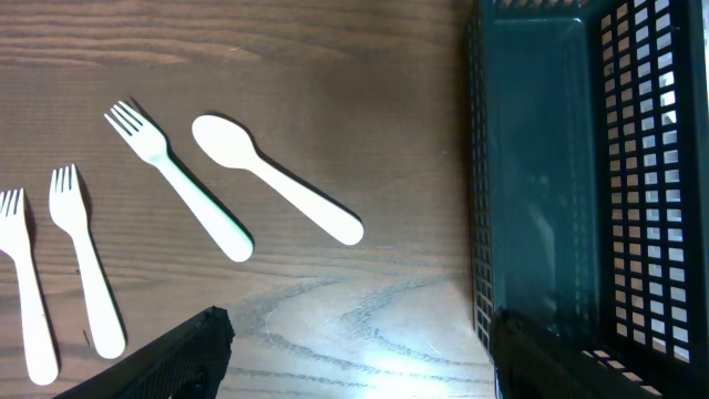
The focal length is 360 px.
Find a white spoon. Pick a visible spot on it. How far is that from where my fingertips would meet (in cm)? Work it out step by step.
Where the fingertips would meet: pixel (353, 327), depth ≈ 9.5 cm
White spoon: pixel (223, 139), depth ≈ 29.2 cm
Forward = object depth - fingertip depth = 29.2 - 9.5 = 19.7 cm
Right of the fingertips ≈ -10.8 cm
Down from the fingertips ≈ -8.3 cm
Total distance = √(forward² + right² + down²) = √(19.7² + (-10.8)² + (-8.3)²) = 24.0 cm
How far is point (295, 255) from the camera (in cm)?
29.2
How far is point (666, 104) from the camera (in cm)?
22.4
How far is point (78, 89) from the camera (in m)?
0.30
